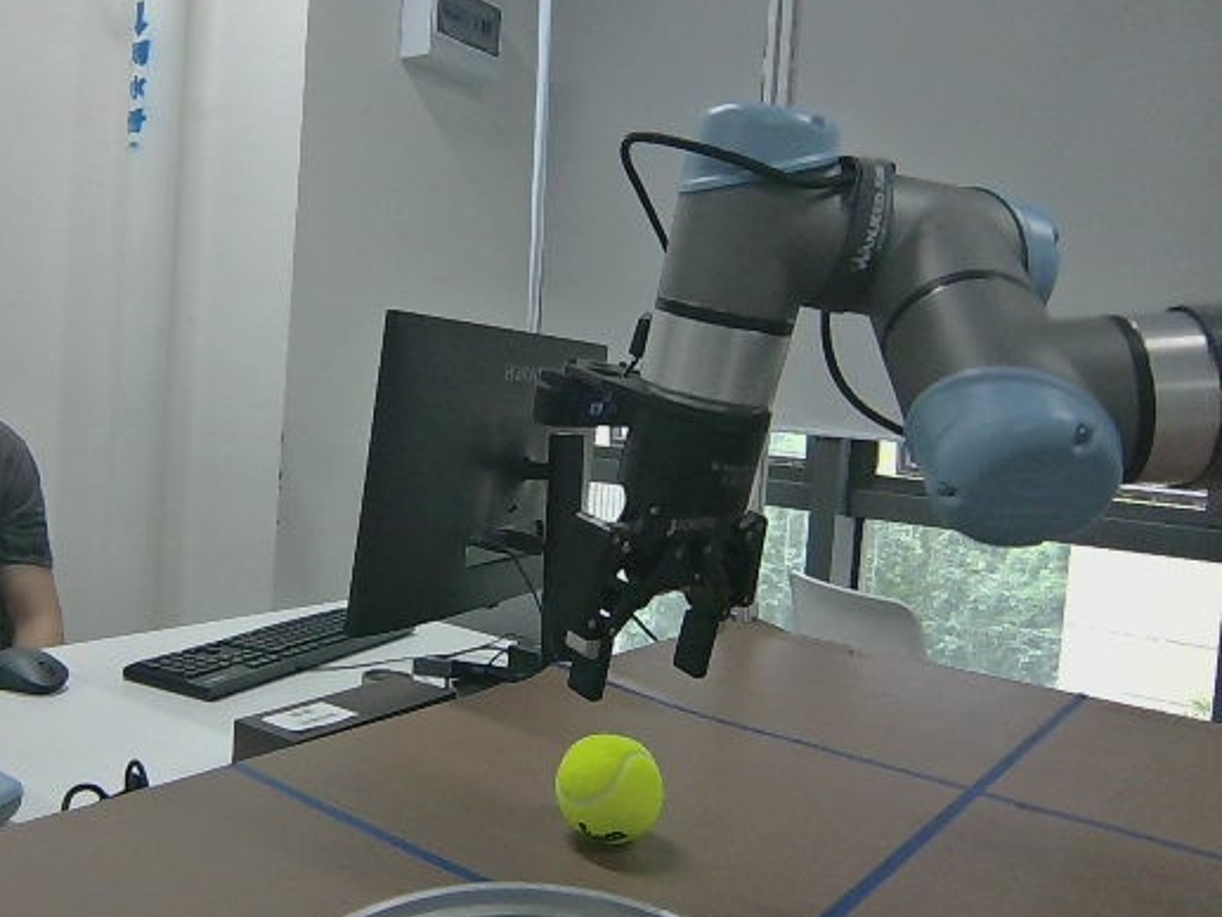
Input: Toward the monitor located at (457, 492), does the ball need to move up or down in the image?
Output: Up
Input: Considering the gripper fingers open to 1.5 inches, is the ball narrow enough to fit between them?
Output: No
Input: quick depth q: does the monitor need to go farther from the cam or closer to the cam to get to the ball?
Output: Closer
